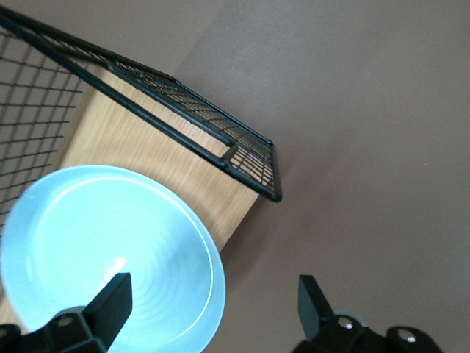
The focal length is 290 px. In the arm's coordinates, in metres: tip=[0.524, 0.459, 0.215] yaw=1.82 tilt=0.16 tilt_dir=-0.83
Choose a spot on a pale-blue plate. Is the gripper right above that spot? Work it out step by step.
Pale-blue plate: pixel (89, 223)
Spot straight below the gripper: (233, 239)
Offset right in the image ≈ -0.116 m
Offset up in the image ≈ 0.012 m
Image right, in the arm's axes = (cos(yaw), sin(yaw)) = (cos(1.82), sin(1.82)) = (-0.247, 0.969)
Image up, in the arm's axes = (-sin(yaw), cos(yaw)) = (-0.969, -0.247)
Move = offset right × image right + offset up × image up = -0.116 × (-0.247, 0.969) + 0.012 × (-0.969, -0.247) = (0.017, -0.115) m
Goal = tip + move = (0.524, 0.459) + (0.017, -0.115) = (0.541, 0.344) m
Length of the move = √(0.017² + (-0.115)²) = 0.116 m
Lined up (within 0.02 m)? 0.116 ≥ 0.02, so no
